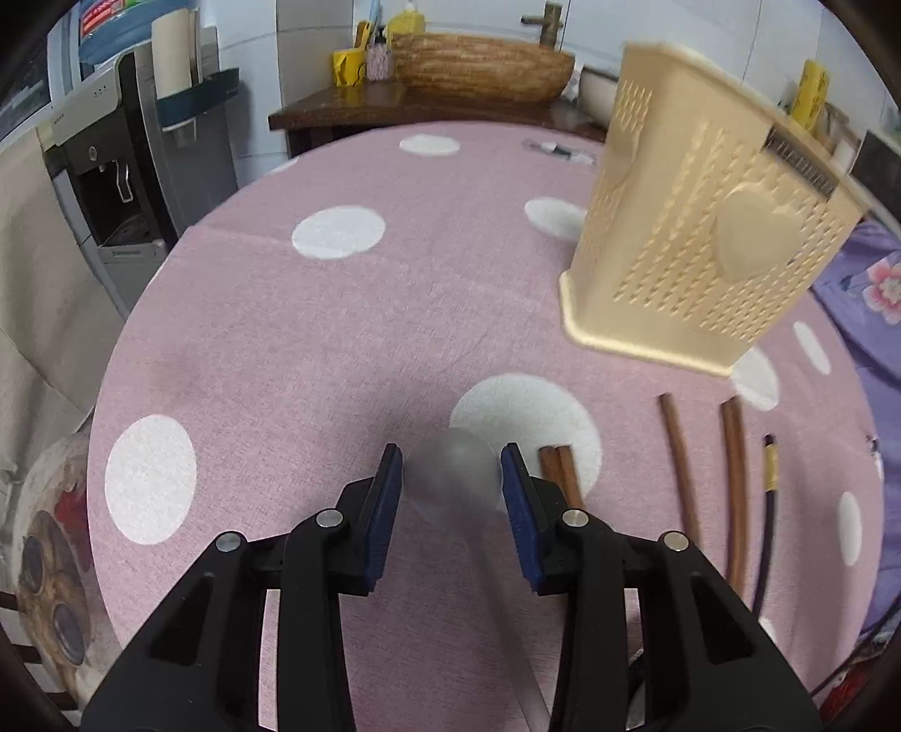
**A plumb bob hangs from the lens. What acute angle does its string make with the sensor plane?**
Approx. 55°

